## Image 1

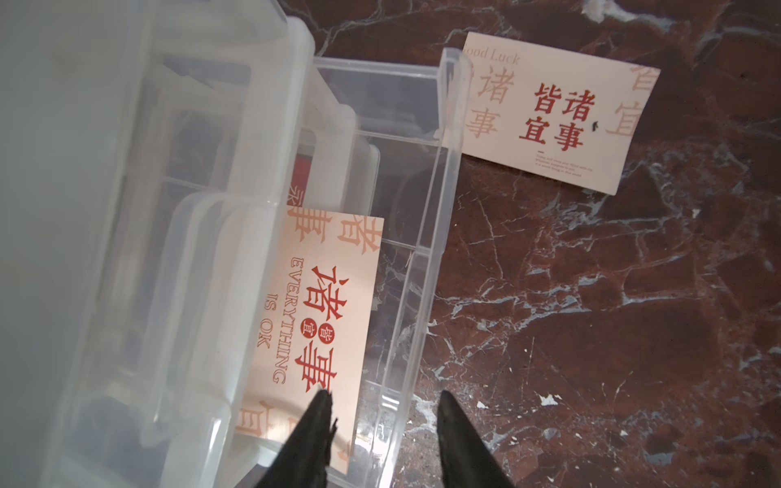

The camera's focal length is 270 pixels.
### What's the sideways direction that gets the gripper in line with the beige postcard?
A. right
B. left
A

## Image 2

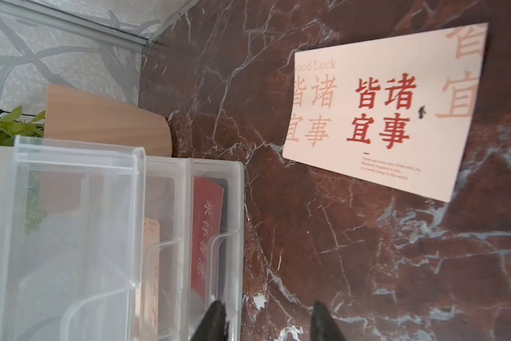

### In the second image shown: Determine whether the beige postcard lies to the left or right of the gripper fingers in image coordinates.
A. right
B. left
A

